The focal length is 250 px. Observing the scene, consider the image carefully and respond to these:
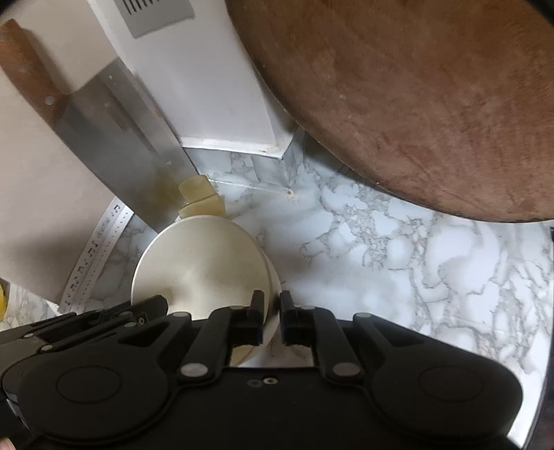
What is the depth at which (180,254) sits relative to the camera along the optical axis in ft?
0.618

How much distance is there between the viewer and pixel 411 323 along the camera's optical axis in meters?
0.195

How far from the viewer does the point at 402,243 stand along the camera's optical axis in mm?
232

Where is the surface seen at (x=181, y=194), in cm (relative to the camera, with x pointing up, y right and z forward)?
(4.7, -10.2, 28.1)

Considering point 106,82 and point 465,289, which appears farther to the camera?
point 465,289

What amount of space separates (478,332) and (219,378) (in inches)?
9.61

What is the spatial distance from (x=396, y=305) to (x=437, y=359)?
0.170 metres

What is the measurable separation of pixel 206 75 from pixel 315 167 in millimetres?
166

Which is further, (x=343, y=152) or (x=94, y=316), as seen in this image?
(x=343, y=152)

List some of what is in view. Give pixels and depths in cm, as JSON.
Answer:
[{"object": "marble counter", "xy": [416, 270], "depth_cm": 21.7}]

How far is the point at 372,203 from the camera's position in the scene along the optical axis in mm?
261

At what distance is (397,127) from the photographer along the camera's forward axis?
0.167m

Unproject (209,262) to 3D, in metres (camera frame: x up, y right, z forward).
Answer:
(-0.020, -0.047, 0.193)

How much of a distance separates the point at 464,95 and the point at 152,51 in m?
0.258

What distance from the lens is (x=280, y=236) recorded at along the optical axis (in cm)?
26.6

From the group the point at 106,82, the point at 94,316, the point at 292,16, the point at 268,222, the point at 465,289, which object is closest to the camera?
the point at 292,16

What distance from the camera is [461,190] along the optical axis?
19.3 cm

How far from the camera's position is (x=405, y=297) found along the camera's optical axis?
0.208 metres
